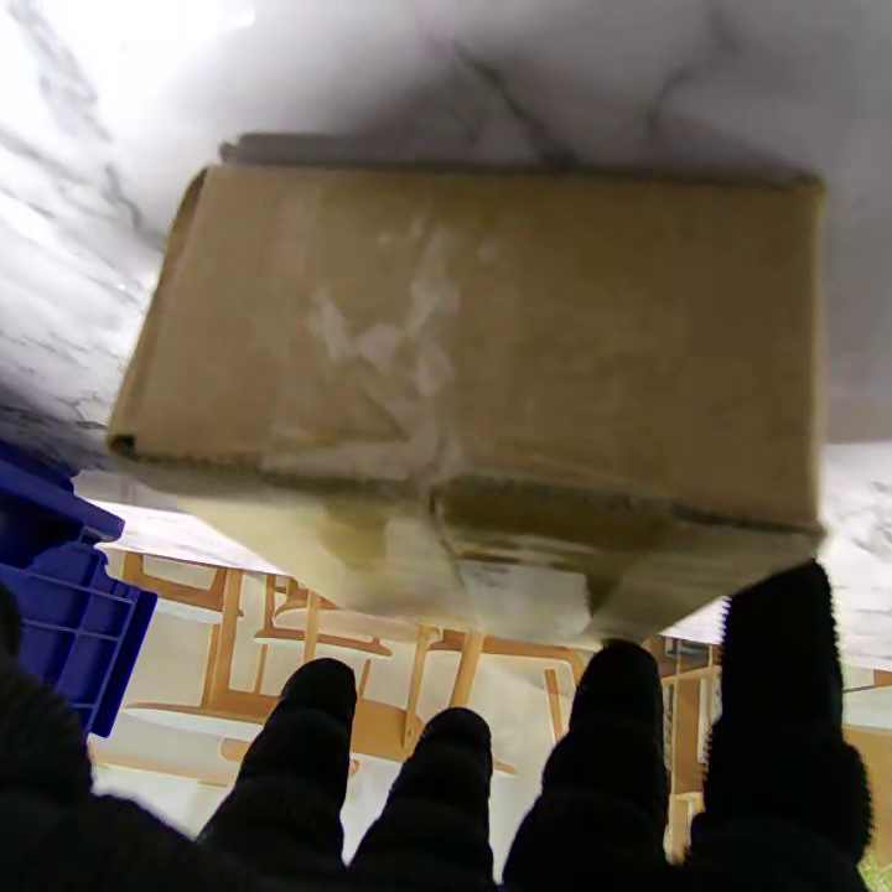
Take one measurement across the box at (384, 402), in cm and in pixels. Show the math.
Real size ≈ 6.9 cm
Edges: (119, 395), (821, 415)
Apparent size = √((821 − 119)² + (415 − 395)²) = 702 px
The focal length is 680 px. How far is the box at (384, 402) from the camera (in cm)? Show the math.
Depth = focal length × real size ÷ apparent size = 680 × 6.9 ÷ 702 = 6.7 cm
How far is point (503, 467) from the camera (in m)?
0.064
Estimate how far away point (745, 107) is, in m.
0.072
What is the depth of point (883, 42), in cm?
6.3
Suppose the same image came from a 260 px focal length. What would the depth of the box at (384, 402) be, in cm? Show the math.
Depth = focal length × real size ÷ apparent size = 260 × 6.9 ÷ 702 = 2.6 cm
